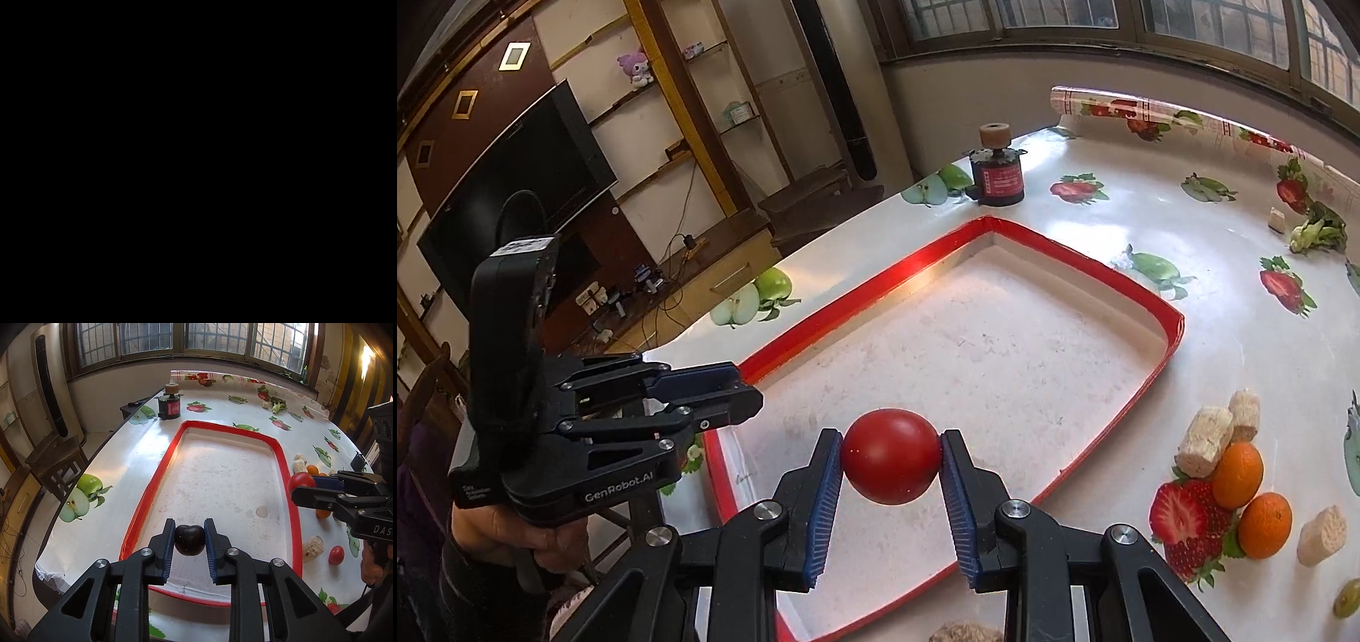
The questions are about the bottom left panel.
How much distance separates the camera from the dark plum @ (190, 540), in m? Roughly 0.111 meters.
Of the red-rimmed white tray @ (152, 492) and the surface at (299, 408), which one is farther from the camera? The surface at (299, 408).
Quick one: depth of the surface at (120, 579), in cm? Roughly 6.4 centimeters.
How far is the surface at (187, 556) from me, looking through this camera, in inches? Roughly 6.3 inches.
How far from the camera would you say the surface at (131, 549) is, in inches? Roughly 5.9 inches.
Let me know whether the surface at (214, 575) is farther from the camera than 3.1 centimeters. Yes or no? Yes.
